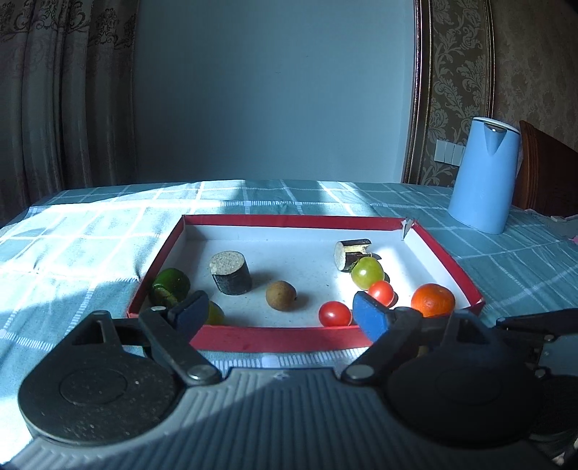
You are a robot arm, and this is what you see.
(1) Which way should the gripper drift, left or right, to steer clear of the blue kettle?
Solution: left
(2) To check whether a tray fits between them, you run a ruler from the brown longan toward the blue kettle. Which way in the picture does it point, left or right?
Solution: right
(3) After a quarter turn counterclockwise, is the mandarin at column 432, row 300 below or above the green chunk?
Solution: above
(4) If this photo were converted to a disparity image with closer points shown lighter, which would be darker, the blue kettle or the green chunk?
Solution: the blue kettle
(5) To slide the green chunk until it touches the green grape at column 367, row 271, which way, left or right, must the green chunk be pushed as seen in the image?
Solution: right
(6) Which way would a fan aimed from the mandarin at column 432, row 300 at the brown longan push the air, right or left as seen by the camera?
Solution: left
